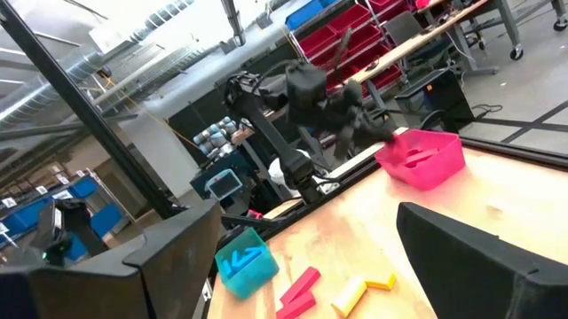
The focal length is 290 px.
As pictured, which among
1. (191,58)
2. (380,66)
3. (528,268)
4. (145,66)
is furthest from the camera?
(191,58)

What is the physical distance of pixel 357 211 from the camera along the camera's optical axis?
69.7 centimetres

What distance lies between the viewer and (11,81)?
3.505 m

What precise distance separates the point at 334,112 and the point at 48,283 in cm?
52.7

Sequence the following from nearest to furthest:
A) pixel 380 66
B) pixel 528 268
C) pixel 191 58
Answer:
pixel 528 268, pixel 380 66, pixel 191 58

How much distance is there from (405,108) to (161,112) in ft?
13.694

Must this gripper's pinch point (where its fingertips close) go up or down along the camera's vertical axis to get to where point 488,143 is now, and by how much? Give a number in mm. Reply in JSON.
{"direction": "up", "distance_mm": 55}

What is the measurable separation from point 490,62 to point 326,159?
7.697 ft

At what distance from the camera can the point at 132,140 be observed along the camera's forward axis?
5.085m

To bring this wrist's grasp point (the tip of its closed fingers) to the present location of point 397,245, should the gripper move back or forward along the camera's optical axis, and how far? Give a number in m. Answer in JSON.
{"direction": "forward", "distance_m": 0.414}

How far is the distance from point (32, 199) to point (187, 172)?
225.4cm

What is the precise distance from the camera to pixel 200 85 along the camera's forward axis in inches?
202.87

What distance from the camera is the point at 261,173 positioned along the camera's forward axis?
2.986m

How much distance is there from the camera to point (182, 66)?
4.996 meters

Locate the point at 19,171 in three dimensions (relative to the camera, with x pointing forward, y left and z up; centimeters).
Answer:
(432.6, 404.4, -15.5)

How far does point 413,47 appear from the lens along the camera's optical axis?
9.787 ft

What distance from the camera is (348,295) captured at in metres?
0.455

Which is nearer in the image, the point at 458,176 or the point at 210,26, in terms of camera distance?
the point at 458,176

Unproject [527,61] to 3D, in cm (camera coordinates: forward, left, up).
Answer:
(292.6, -249.6, 102.9)

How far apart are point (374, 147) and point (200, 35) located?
4428 mm

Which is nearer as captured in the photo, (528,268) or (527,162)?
(528,268)

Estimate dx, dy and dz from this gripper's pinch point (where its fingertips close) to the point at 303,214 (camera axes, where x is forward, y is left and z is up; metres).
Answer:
(0.726, -0.044, -0.137)

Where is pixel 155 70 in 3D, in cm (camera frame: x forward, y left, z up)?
(461.5, 209.7, 147.2)

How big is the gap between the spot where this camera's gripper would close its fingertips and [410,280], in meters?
0.413

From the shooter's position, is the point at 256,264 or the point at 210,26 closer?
the point at 256,264

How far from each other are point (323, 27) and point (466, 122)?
2.743 m

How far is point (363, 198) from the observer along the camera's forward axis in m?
0.735
